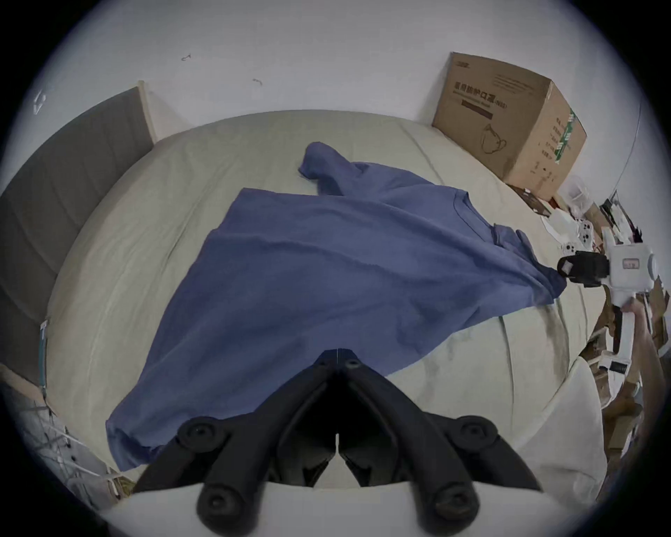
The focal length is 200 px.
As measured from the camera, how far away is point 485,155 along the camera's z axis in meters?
0.582

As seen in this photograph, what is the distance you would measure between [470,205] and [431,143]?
0.417 m

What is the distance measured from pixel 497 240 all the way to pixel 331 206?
308mm

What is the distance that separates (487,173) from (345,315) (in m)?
0.746

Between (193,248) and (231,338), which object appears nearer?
(231,338)

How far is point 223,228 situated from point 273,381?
0.210m

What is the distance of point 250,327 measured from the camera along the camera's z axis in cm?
17.3

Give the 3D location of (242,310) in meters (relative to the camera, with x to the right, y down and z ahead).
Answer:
(-0.093, 0.041, 0.182)

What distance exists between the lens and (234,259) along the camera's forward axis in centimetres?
21.7

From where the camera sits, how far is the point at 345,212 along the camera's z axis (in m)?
0.267

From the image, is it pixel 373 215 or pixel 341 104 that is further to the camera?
pixel 341 104

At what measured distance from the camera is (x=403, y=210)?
0.897 feet

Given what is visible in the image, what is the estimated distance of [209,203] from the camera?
0.931 feet

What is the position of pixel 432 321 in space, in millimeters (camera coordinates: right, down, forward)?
(104, 56, 193)

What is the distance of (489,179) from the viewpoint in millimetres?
488

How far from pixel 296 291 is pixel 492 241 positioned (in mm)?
345

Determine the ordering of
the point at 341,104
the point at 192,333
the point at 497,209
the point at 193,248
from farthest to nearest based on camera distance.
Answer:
1. the point at 341,104
2. the point at 497,209
3. the point at 193,248
4. the point at 192,333

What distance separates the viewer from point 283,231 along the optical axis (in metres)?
0.245

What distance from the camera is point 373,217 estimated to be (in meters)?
0.270

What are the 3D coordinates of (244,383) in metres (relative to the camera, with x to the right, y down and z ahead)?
(-0.080, 0.099, 0.143)

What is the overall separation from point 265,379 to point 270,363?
1.5cm

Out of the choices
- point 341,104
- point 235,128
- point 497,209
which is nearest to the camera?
point 497,209
